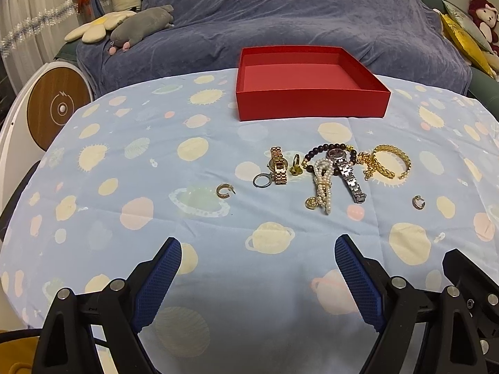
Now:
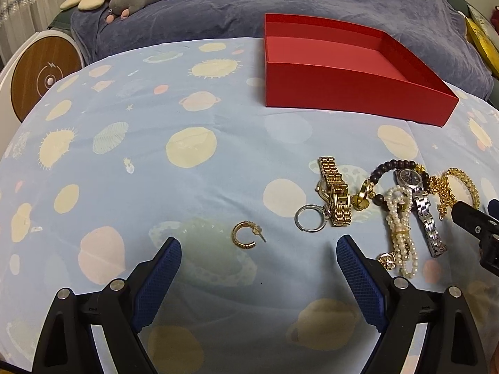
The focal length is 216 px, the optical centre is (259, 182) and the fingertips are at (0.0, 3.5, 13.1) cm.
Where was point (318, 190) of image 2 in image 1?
[268, 166]
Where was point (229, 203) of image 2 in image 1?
[215, 176]
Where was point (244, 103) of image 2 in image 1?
[226, 120]
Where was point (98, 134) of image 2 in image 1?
[127, 146]
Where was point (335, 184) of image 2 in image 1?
[277, 160]
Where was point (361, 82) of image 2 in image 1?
[309, 96]
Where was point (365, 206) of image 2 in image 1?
[299, 173]
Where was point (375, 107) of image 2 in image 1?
[321, 111]
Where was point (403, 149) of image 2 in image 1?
[338, 137]
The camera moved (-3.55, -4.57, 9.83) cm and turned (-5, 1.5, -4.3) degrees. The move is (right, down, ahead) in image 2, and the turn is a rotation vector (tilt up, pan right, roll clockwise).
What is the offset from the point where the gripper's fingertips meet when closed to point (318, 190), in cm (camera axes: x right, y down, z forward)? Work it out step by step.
Same point in image 1: (268, 166)
Lens distortion: small
With the camera's turn undone = (268, 166) rotated by (5, -1.5, 4.3) degrees = (264, 147)
Parallax in x = 264 - 318 = -54 px
Pixels from centre = 264 - 259 = 5 px
Depth = (focal length * move right - pixels from centre * move ahead) / parallax = (216 * (-3.55) - 5 * 9.83) / (-54) = (-766.8 - 49.15) / (-54) = -815.95 / (-54) = 15.1 cm
Right of the camera = (x - centre x) * depth / focal length = (318 - 259) * 15.1 / 216 = 4.1 cm
Down from the camera = (y - centre y) * depth / focal length = (190 - 182) * 15.1 / 216 = 0.6 cm
Offset = (right, down, depth) - fingertips = (4.1, 0.6, 15.1) - (0.0, 3.5, 13.1) = (4.1, -2.9, 2.0) cm
Would closing now pinch that exact spot? no
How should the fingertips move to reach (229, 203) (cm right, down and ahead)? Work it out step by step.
Same point in image 1: (215, 176)
Lens distortion: small
With the camera's turn undone = (215, 176) rotated by (5, -1.5, 4.3) degrees = (210, 153)
Parallax in y = 153 - 203 = -50 px
Pixels from centre = 153 - 182 = -29 px
Depth = (focal length * move down - pixels from centre * move ahead) / parallax = (216 * (-4.57) - (-29) * 9.83) / (-50) = (-987.12 - (-285.07)) / (-50) = -702.05 / (-50) = 14.0 cm
Right of the camera = (x - centre x) * depth / focal length = (229 - 259) * 14.0 / 216 = -1.9 cm
Down from the camera = (y - centre y) * depth / focal length = (203 - 182) * 14.0 / 216 = 1.4 cm
Offset = (right, down, depth) - fingertips = (-1.9, 1.4, 14.0) - (0.0, 3.5, 13.1) = (-1.9, -2.1, 0.9) cm
Would closing now pinch that exact spot? maybe
